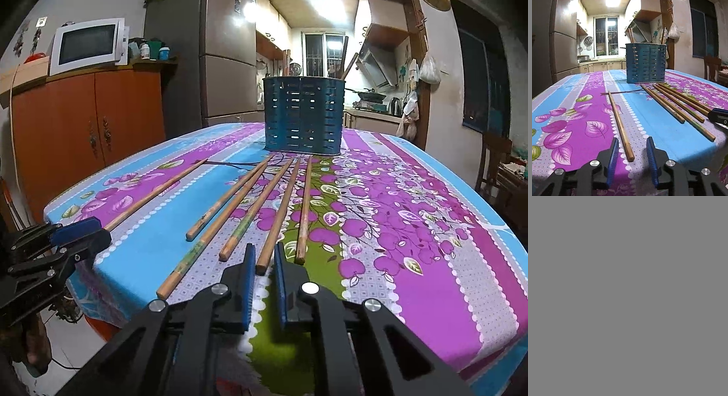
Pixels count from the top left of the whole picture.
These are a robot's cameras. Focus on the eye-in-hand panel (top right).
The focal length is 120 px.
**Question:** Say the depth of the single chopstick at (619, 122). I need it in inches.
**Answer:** 6.8 inches.

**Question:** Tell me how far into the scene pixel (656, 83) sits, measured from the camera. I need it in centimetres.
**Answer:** 41.8 centimetres.

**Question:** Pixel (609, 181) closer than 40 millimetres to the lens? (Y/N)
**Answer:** N.

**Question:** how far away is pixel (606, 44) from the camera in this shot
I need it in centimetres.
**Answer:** 347.0 centimetres.

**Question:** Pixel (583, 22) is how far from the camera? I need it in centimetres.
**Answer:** 236.8 centimetres.

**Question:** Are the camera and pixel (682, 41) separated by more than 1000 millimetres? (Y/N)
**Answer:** Y.

